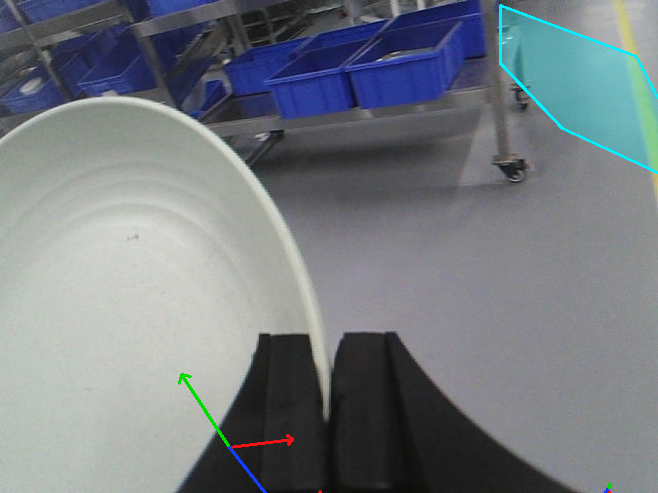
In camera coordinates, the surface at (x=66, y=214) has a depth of 21 cm.
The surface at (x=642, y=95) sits 217 cm from the camera.
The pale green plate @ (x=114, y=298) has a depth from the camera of 20 cm.
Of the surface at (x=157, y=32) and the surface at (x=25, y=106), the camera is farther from the surface at (x=25, y=106).
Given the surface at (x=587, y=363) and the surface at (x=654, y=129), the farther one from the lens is the surface at (x=654, y=129).
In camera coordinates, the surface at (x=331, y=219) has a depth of 212 cm.
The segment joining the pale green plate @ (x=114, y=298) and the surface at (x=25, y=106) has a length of 318 cm.
